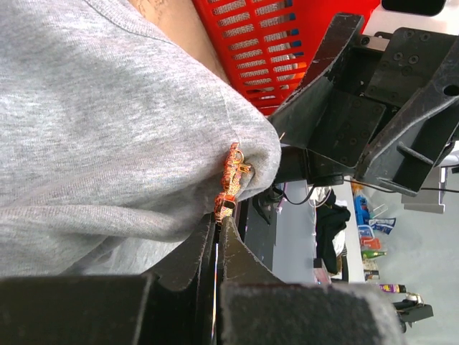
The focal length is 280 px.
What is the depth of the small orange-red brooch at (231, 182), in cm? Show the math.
True size ~ 3.5 cm
Edge pixels: (216, 220), (243, 153)
Size in the image = sqrt((243 - 216)**2 + (220 - 153)**2) = 72 px
Distance from the camera = focal length * true size / size in the image = 280 * 3.5 / 72 = 13.6 cm
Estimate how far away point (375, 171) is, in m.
0.14
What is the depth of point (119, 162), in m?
0.12
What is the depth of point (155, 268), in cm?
8.0
